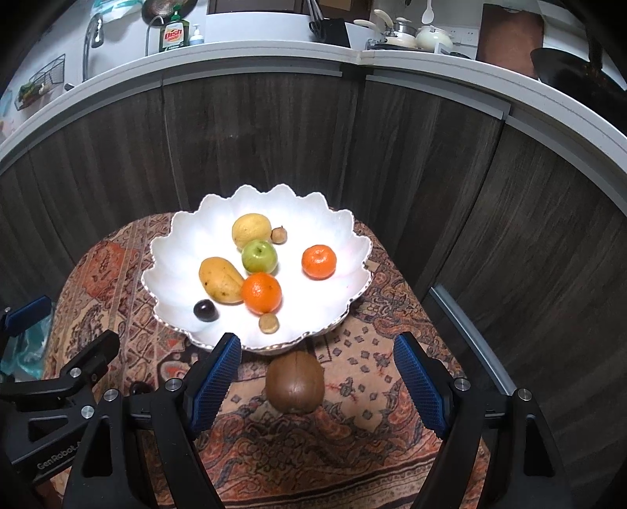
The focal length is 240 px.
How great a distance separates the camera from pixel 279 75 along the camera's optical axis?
38.6 centimetres

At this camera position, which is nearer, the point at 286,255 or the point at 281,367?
the point at 281,367

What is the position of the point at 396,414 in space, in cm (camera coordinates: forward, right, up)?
(21.0, 8.3, -15.2)

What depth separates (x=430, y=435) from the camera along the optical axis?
0.622 feet

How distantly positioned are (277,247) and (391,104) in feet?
1.185

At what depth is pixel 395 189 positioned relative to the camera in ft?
1.510

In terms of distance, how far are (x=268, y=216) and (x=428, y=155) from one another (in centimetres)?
29.4

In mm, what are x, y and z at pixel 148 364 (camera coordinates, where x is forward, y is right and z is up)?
(215, -197, -111)

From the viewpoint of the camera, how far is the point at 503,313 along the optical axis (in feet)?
0.942

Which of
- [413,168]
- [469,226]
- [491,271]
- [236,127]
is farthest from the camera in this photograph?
[236,127]

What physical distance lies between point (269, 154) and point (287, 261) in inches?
12.63

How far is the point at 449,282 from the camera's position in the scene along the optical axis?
0.392 m

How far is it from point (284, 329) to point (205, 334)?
88 mm

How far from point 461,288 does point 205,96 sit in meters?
0.615

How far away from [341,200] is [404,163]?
29.8 cm

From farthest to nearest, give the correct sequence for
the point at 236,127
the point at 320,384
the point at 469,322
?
1. the point at 236,127
2. the point at 469,322
3. the point at 320,384

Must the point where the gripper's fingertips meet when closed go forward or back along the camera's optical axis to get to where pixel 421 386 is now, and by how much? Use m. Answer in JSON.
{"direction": "back", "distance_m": 0.050}

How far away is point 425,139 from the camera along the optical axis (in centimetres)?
34.4

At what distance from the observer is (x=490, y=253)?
295mm

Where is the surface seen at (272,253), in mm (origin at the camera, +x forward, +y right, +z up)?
(303, -57, 20)

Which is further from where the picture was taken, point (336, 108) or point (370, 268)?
point (336, 108)

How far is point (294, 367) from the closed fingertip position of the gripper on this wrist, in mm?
89

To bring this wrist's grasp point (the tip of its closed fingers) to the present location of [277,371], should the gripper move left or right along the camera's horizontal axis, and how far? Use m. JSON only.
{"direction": "left", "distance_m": 0.037}

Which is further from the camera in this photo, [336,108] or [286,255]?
[336,108]

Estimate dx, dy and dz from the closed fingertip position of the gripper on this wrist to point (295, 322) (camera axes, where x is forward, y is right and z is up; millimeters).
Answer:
(145, -27, -25)

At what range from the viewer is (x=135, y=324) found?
248 mm

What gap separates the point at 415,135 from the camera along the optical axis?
360mm
